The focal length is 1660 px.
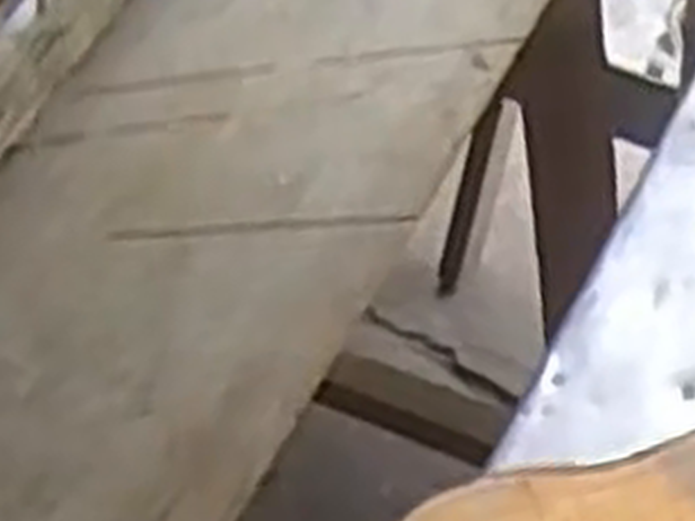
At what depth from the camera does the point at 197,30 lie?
672mm

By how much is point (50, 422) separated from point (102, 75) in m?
0.152

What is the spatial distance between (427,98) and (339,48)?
4.9 centimetres

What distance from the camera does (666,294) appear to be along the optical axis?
74.6 centimetres

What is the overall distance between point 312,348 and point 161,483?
2.90 inches

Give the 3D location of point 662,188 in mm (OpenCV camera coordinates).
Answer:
(150, -34, 785)

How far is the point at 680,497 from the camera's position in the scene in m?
0.593

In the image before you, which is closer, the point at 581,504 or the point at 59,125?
the point at 581,504

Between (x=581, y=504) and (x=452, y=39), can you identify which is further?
(x=452, y=39)

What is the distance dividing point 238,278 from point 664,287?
22.9 centimetres

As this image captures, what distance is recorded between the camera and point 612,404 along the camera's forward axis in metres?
0.721

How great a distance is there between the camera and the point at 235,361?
0.592m

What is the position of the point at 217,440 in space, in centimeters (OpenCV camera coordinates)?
(-4.5, 6.2, 57.4)

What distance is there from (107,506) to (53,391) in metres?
0.051

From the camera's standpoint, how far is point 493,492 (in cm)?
60.1

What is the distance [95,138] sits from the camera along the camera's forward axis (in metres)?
0.652

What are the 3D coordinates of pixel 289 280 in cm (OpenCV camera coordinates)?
(-2.1, 0.7, 60.7)

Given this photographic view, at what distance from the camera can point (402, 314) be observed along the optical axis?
1.596m

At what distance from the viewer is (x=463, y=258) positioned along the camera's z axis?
1.598 metres

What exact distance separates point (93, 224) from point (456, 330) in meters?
0.966
